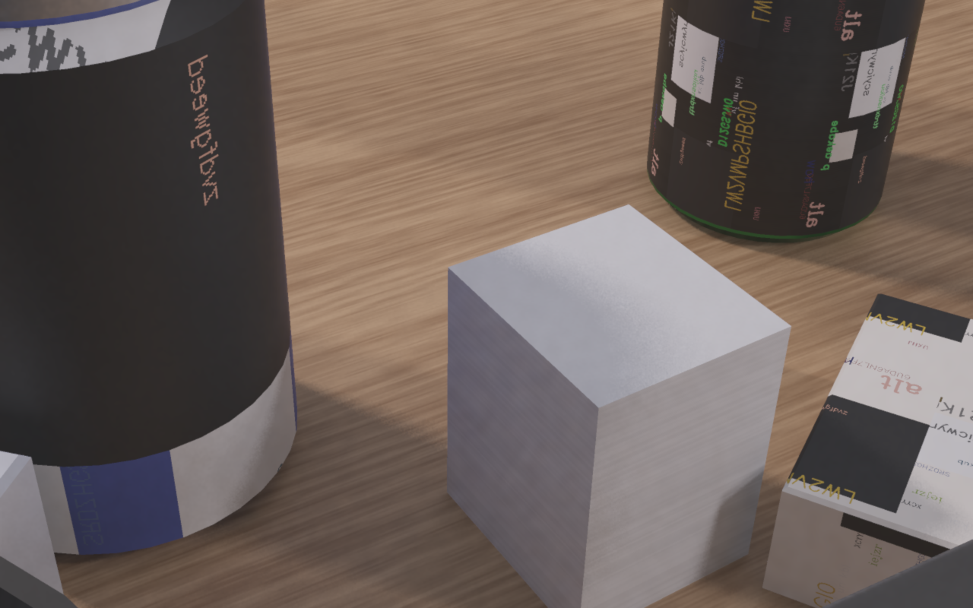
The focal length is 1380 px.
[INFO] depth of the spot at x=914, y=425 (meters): 0.27
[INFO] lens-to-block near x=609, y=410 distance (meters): 0.23
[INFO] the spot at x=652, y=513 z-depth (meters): 0.25
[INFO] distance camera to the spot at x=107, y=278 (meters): 0.23
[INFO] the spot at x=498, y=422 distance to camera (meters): 0.26
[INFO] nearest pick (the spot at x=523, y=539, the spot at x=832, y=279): spot at x=523, y=539
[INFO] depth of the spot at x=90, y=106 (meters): 0.21
